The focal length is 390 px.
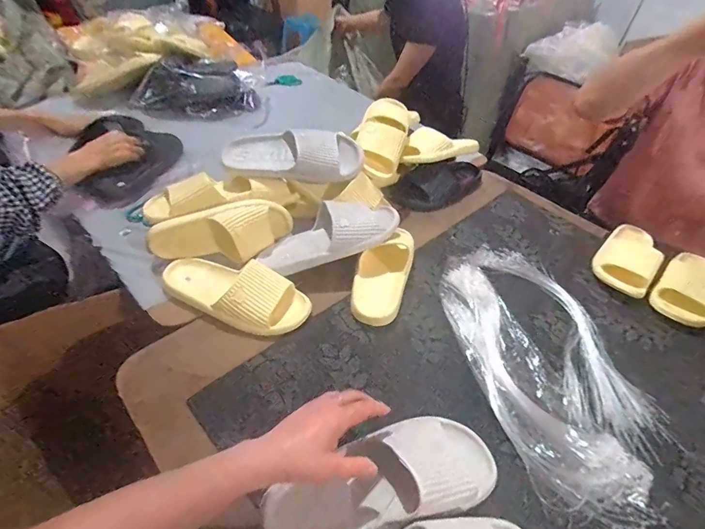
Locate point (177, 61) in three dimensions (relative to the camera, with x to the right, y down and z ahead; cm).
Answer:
(-46.7, -54.2, 103.4)

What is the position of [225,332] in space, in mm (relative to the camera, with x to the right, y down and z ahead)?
(-196, 105, 598)

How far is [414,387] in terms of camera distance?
0.575 metres

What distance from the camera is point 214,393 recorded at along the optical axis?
21.23 inches

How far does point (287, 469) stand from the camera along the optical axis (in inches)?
15.00

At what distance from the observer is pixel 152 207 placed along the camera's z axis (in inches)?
28.80

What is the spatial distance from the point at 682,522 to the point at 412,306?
1.452 feet

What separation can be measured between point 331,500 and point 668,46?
3.160 feet

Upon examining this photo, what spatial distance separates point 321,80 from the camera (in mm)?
1497

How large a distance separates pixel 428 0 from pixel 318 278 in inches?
45.53

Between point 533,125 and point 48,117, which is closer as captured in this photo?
point 48,117

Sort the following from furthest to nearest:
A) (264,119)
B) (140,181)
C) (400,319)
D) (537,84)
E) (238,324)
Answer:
(537,84), (264,119), (140,181), (400,319), (238,324)

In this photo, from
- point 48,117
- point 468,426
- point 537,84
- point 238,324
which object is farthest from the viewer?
point 537,84

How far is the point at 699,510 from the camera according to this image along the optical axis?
0.491 m

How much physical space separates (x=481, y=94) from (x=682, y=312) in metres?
1.799

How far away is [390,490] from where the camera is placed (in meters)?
0.454

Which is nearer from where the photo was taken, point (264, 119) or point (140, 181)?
point (140, 181)

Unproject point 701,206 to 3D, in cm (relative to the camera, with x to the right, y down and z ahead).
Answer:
(78.3, -13.0, 86.6)

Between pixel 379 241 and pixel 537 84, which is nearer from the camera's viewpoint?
pixel 379 241

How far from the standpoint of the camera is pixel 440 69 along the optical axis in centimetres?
139.4

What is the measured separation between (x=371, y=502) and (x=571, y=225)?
779mm

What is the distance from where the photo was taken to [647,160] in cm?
88.0

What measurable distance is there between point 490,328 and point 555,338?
0.412 feet
